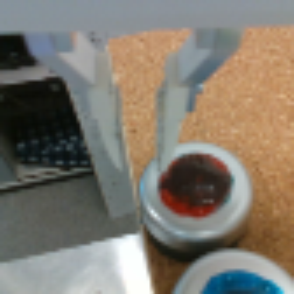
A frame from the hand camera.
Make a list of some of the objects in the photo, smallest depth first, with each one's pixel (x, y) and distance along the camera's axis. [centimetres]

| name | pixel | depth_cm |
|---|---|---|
| silver round tin | [194, 281] | 18.2 |
| silver round tin | [183, 232] | 20.2 |
| metal plate | [117, 264] | 65.5 |

